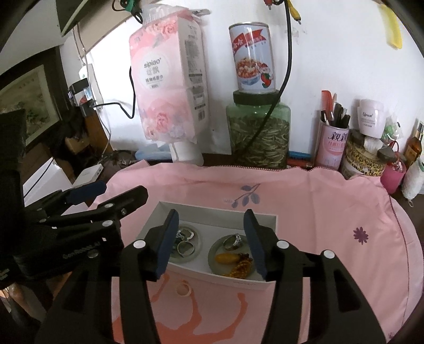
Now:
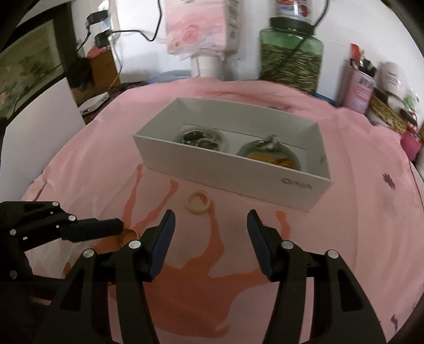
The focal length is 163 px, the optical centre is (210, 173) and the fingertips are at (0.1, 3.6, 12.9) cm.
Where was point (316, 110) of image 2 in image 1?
[288, 178]
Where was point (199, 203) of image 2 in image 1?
[184, 290]
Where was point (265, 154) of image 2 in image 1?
[230, 252]
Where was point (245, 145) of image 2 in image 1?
[215, 243]
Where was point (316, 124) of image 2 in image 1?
[275, 218]
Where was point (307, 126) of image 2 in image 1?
[267, 221]
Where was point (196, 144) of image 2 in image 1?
[177, 247]
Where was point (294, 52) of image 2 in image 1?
[260, 130]
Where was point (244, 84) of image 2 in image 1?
[216, 172]
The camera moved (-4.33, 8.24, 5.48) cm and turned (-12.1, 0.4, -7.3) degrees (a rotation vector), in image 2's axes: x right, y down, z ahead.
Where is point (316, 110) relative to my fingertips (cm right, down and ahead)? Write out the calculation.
Same point in image 1: (288, 178)
Lens distortion: too large to triangulate
Depth ≈ 22.5 cm
Right of the camera ≈ 18.5 cm
Down from the camera ≈ -11.0 cm
Offset = (right, down, depth) - fingertips = (18.5, -11.0, 22.5) - (0.1, 3.6, 12.9) = (18.4, -14.6, 9.6) cm
Between the fingers? no
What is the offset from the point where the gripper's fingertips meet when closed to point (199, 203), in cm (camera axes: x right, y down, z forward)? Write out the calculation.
Same point in image 1: (184, 290)
Lens distortion: too large to triangulate
Depth ≈ 14.7 cm
Right of the camera = (x - centre x) × depth / focal length = (199 - 210) × 14.7 / 163 = -1.0 cm
Down from the camera = (y - centre y) × depth / focal length = (203 - 173) × 14.7 / 163 = 2.7 cm
Offset = (right, down, depth) - fingertips = (-1.0, 2.7, 14.7) - (0.1, 3.6, 12.9) = (-1.1, -0.9, 1.8) cm
Between the fingers? no
